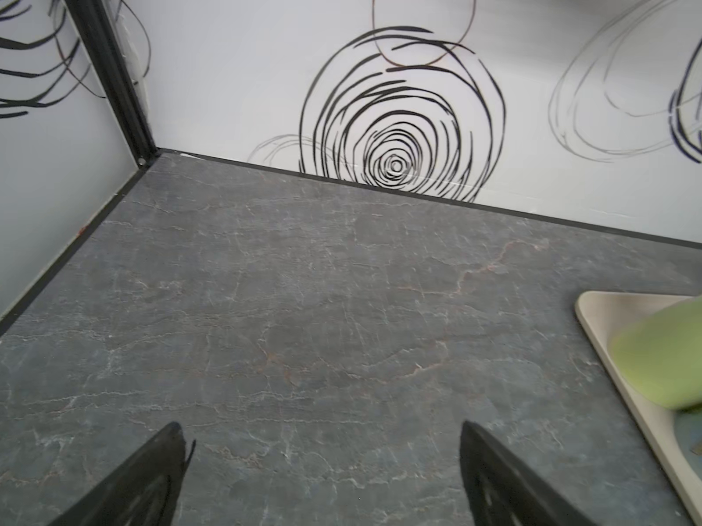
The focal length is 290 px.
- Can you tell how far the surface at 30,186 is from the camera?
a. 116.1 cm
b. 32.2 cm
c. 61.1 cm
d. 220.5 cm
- b
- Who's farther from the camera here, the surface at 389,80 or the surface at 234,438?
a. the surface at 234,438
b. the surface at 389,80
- b
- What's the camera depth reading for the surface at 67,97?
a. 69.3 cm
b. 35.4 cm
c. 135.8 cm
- b
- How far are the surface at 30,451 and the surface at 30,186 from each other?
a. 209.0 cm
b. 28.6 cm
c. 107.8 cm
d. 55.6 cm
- b
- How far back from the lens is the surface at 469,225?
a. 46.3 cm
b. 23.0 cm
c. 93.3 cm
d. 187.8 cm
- a
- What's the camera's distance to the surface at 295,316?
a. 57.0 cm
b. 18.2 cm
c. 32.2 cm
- c
